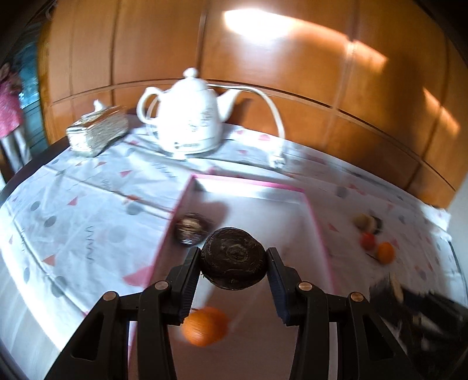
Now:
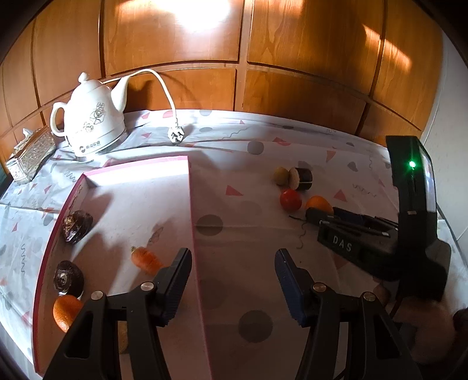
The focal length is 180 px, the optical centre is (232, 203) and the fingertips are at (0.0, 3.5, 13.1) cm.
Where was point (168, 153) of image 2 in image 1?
[277, 179]
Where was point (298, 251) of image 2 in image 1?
[372, 280]
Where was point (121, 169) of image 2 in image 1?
[237, 183]
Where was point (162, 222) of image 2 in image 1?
[289, 245]
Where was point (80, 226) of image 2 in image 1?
[207, 231]
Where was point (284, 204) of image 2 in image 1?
[364, 244]
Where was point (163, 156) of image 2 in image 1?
[272, 181]
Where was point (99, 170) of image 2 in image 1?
[210, 176]
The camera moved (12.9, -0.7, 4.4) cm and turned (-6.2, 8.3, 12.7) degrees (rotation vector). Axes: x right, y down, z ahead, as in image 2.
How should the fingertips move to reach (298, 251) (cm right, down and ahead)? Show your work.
Same point in image 1: (372, 280)
Lens distortion: too large to triangulate
Estimated depth ≈ 19.0 cm
Right of the camera ≈ 7.6 cm
Down from the camera ≈ 5.4 cm
Offset = (right, down, depth) − fingertips = (7.6, 5.4, 19.0) − (0.0, 3.5, 13.1) = (7.6, 1.9, 5.9) cm
Between the fingers? no
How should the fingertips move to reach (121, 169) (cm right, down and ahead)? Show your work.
Same point in image 1: (237, 183)
Lens distortion: too large to triangulate
Estimated depth ≈ 23.1 cm
Right of the camera ≈ -16.6 cm
Down from the camera ≈ -5.1 cm
Offset = (right, down, depth) − fingertips = (-16.6, -5.1, 23.1) − (0.0, 3.5, 13.1) = (-16.6, -8.6, 10.0) cm
Between the fingers? no
